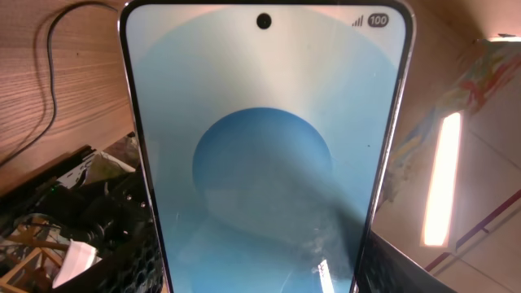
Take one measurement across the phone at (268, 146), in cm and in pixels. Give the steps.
Actual size: about 6.7 cm
Edges: (140, 146), (388, 146)
Size in the image = 388 - 140 = 248 px
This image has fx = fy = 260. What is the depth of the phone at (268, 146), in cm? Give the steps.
Distance = focal length * actual size / size in the image = 260 * 6.7 / 248 = 7.0 cm
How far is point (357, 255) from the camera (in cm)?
8.6
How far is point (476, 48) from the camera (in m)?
0.795
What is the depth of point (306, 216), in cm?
8.0
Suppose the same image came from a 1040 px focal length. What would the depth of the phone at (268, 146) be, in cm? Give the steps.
Distance = focal length * actual size / size in the image = 1040 * 6.7 / 248 = 28.1 cm
